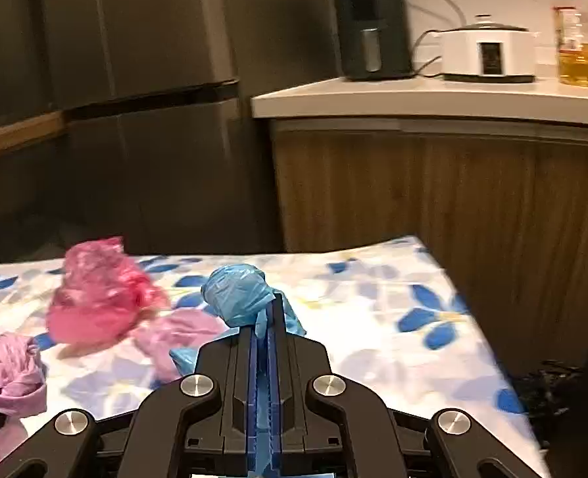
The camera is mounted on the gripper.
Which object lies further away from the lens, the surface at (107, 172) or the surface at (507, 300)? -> The surface at (107, 172).
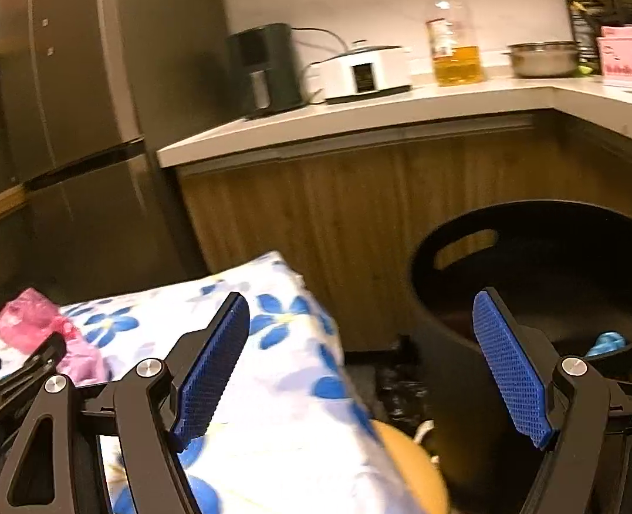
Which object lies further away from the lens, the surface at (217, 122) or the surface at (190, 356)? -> The surface at (217, 122).
